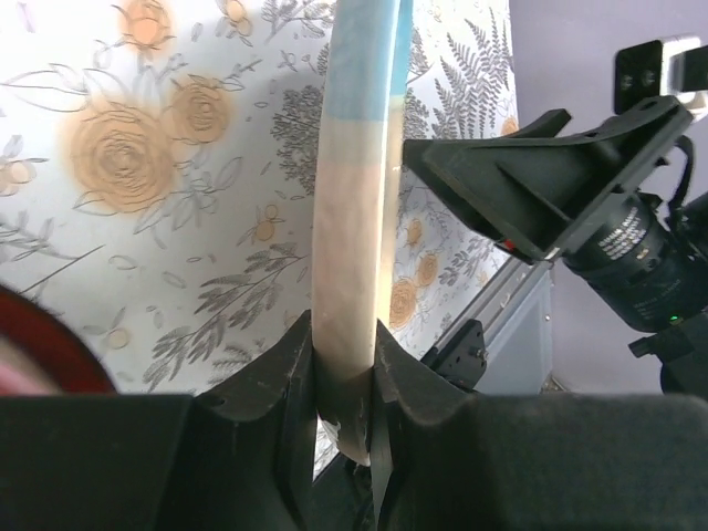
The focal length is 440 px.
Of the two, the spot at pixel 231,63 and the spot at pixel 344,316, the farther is the spot at pixel 231,63.
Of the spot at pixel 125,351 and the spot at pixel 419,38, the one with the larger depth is the spot at pixel 419,38.
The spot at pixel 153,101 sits 18 centimetres from the camera.
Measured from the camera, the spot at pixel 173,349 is 21 centimetres away.
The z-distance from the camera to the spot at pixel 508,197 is 22 centimetres.
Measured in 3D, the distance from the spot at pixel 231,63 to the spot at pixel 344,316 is 16 centimetres.
